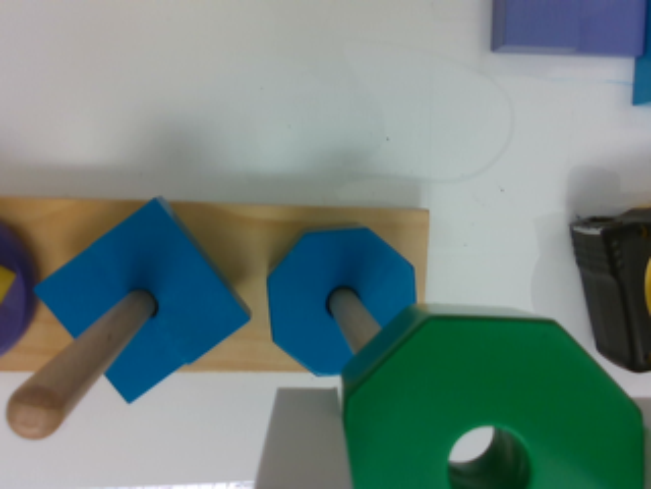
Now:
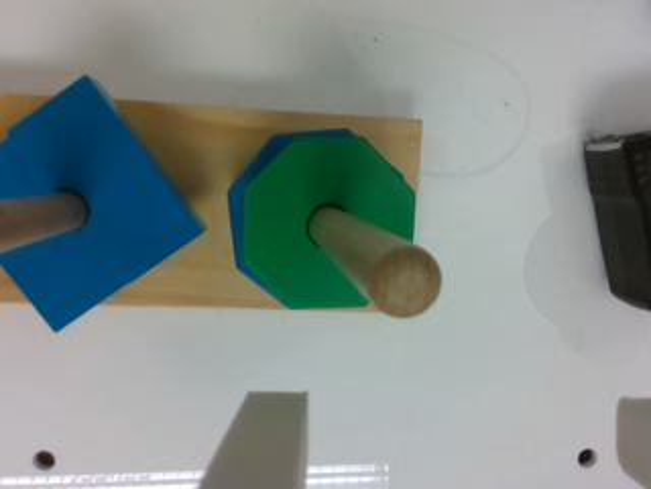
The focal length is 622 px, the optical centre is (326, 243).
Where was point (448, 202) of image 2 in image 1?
[453, 275]
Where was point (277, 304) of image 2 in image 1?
[305, 370]
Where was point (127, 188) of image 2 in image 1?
[187, 286]
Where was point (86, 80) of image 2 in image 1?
[155, 202]
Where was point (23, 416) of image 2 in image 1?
[92, 465]
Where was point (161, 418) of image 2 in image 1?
[209, 465]
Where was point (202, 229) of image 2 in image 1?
[248, 316]
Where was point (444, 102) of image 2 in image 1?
[448, 190]
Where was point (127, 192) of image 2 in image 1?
[187, 290]
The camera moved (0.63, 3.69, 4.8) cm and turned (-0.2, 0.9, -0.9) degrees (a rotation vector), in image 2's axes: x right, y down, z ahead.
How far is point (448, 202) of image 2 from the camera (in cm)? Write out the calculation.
In image 1: (453, 275)
Lens distortion: small
With the camera's turn undone = (453, 275) rotated by (0.2, -0.9, 0.9) degrees = (442, 275)
Disparity in y = 275 − 202 = 73 px
Pixels from centre = 275 − 243 = 32 px
Depth = (focal length × move down − pixels from centre × move ahead) ÷ disparity = (622 × 3.69 − 32 × 4.8) ÷ 73 = (2295.18 − 153.6) ÷ 73 = 2141.58 ÷ 73 = 29.3 cm
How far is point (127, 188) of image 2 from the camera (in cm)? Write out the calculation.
In image 1: (187, 286)
Lens distortion: small
With the camera's turn undone = (187, 286) rotated by (0.2, -0.9, 0.9) degrees = (176, 282)
Disparity in y = 282 − 188 = 94 px
Pixels from centre = 282 − 243 = 39 px
Depth = (focal length × move down − pixels from centre × move ahead) ÷ disparity = (622 × 3.69 − 39 × 4.8) ÷ 94 = (2295.18 − 187.2) ÷ 94 = 2107.98 ÷ 94 = 22.4 cm
